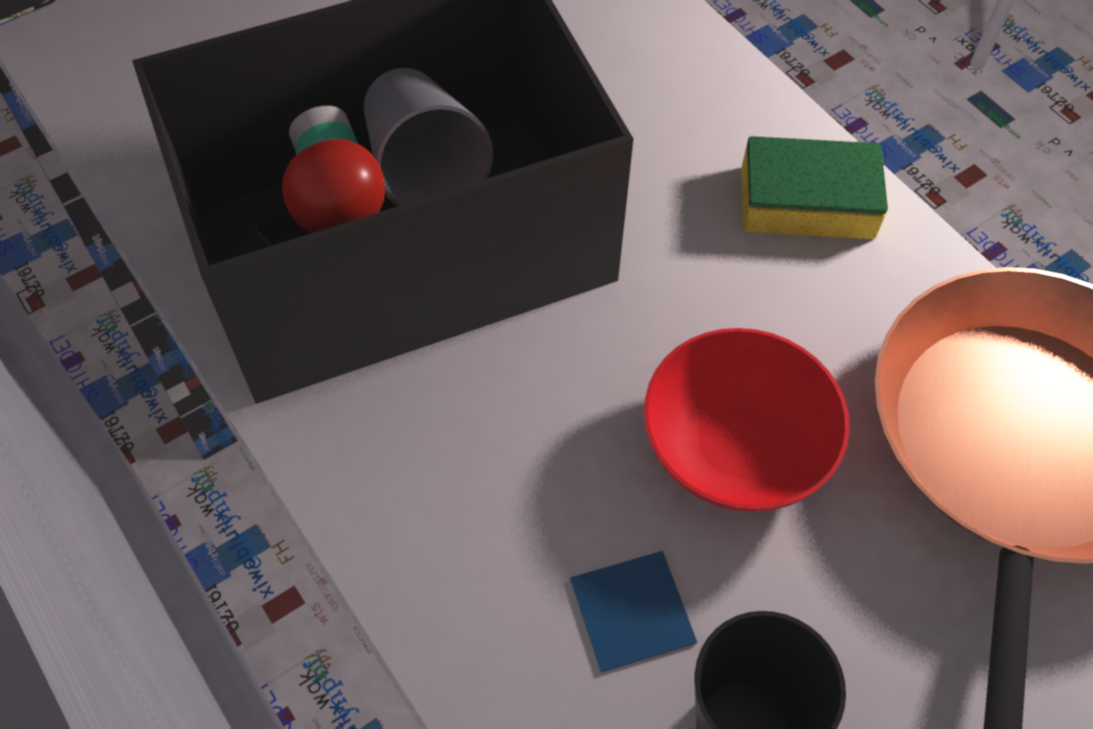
What depth would a depth sensor at the camera report for the bowl at <745, 419>?
Roughly 87.5 cm.

how much farther is the cup at <423, 138> compared to the tile at <632, 611>
Roughly 12.7 cm.

Which one is less deep in the scene, the sponge at <813, 187> or the surface at <1030, 82>?
The sponge at <813, 187>.

Camera-to-surface at <505, 32> range?
Roughly 94.5 cm.

